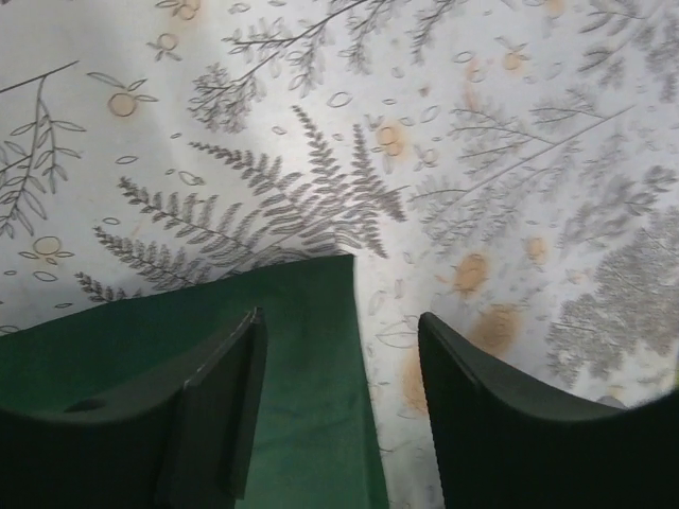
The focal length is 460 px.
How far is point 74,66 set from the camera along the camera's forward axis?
6.06 inches

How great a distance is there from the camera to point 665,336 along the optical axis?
311mm

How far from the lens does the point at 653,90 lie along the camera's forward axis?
265mm

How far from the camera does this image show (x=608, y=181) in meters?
0.263

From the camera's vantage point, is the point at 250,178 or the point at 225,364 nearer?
the point at 225,364

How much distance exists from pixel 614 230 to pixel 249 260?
8.70 inches

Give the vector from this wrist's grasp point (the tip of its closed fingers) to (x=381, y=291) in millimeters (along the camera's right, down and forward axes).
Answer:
(20, -3, 66)

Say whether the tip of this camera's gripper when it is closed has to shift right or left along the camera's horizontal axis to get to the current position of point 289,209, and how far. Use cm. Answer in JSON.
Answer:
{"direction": "left", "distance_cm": 2.1}

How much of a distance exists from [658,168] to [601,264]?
0.236ft

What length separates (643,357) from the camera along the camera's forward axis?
30.5 centimetres

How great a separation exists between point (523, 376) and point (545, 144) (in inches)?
7.43

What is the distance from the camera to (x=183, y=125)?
17.0cm

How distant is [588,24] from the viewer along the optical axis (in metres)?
0.238

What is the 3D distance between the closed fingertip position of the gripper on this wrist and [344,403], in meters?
0.074

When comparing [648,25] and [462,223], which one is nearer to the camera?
[462,223]

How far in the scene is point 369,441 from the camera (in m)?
0.223

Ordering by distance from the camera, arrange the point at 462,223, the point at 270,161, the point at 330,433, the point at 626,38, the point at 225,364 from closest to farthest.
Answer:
the point at 225,364, the point at 270,161, the point at 330,433, the point at 462,223, the point at 626,38

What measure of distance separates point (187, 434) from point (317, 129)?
14.1cm

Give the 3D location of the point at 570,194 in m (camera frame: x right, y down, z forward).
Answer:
(0.129, -0.034, 0.253)

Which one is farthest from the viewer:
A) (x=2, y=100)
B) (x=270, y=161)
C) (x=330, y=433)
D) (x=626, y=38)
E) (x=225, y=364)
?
(x=626, y=38)

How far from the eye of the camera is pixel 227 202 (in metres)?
0.181

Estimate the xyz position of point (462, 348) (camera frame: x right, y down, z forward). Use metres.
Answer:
(0.029, 0.022, 0.107)

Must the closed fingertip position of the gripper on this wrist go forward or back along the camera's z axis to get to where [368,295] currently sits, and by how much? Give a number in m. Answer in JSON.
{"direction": "forward", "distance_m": 0.064}

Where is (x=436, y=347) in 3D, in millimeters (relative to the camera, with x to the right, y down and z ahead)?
(25, 24, 117)

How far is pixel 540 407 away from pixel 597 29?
24.9 centimetres

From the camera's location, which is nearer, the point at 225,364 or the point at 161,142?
the point at 225,364

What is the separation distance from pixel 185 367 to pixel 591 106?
0.252 meters
